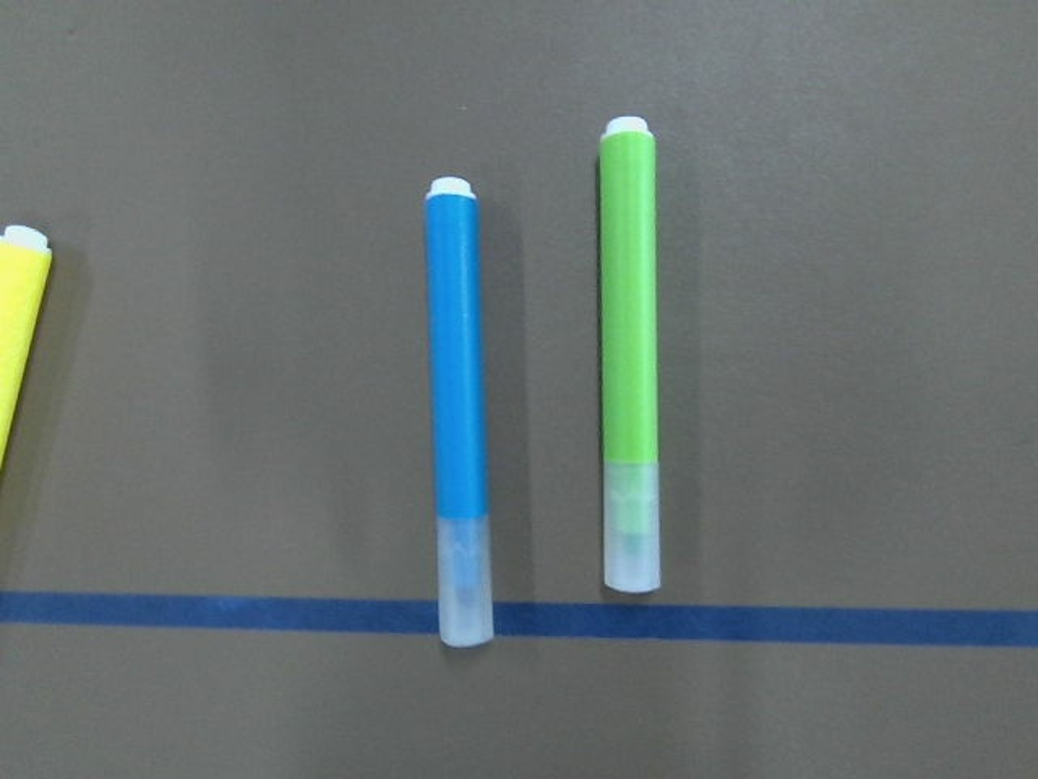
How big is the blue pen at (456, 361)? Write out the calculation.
Physical span ≈ 13.5 cm
Opposite edges: (450, 177), (467, 644)
Span in pixels = √((467 - 450)² + (644 - 177)²) = 467 px
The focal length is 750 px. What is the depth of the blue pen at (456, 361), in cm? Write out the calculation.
Distance = focal length × physical span / span in pixels = 750 × 13.5 / 467 = 21.7 cm
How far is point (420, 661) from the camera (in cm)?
22.6
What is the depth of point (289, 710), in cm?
23.0
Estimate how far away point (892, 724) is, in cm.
21.0
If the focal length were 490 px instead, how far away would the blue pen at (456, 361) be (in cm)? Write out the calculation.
Distance = focal length × physical span / span in pixels = 490 × 13.5 / 467 = 14.2 cm
